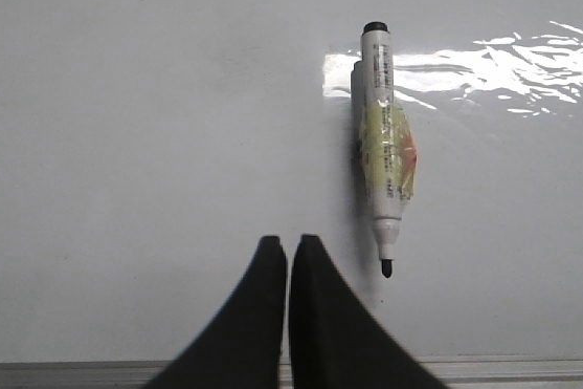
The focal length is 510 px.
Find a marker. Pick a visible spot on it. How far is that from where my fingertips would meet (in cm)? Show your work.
Where the fingertips would meet: pixel (287, 272), depth ≈ 11.6 cm
Marker: pixel (387, 146), depth ≈ 25.2 cm
Forward = object depth - fingertip depth = 25.2 - 11.6 = 13.6 cm
Right of the fingertips ≈ 4.8 cm
Down from the fingertips ≈ -2.3 cm
Total distance = sqrt(forward^2 + right^2 + down^2) = sqrt(13.6^2 + 4.8^2 + (-2.3)^2) = 14.6 cm
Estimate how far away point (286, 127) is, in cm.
28.1
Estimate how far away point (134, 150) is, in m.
0.274
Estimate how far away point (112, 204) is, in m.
0.263
